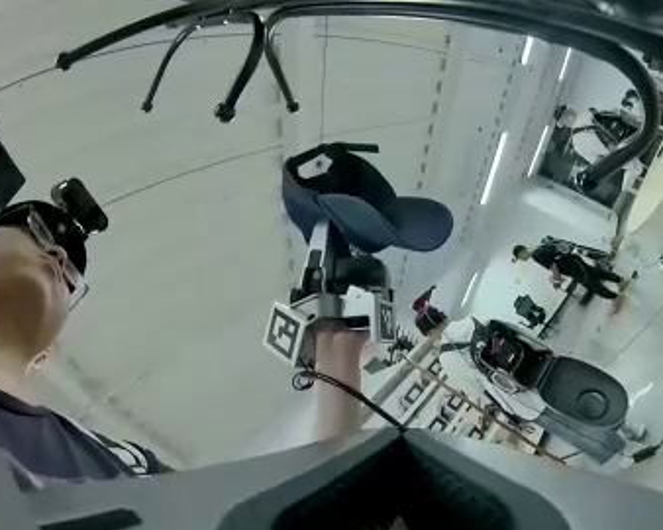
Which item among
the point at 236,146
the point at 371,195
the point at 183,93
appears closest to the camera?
the point at 371,195

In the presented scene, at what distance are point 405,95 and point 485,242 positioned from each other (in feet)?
13.06

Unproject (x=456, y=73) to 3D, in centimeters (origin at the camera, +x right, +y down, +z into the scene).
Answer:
(118.2, -203.6, 263.5)

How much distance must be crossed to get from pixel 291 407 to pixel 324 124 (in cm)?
331.2

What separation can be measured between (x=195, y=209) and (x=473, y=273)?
5094 mm

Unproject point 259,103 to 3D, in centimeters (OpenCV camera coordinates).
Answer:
(-46.5, -97.5, 174.9)

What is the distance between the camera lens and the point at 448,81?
103.95 inches

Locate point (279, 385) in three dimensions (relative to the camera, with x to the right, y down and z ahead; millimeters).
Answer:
(-670, 1437, 3492)

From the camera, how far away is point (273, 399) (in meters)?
3.53

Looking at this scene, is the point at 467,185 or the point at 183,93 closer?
the point at 183,93

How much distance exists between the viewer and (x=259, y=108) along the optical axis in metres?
1.77

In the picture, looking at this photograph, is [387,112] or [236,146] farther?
[387,112]

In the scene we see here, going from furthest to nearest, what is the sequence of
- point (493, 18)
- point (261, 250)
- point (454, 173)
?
point (454, 173)
point (261, 250)
point (493, 18)

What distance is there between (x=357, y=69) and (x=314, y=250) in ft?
7.11

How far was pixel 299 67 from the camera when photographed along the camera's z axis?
5.186ft

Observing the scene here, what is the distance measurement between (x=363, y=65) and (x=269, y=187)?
1.14m

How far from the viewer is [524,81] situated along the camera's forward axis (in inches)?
146.48

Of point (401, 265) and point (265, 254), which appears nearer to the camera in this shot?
point (265, 254)

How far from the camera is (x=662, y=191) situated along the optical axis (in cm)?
73.0

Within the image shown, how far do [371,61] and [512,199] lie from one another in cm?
475.1

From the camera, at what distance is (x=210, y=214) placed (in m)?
1.94

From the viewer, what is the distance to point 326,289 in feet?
1.21

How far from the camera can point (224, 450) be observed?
128.69 inches
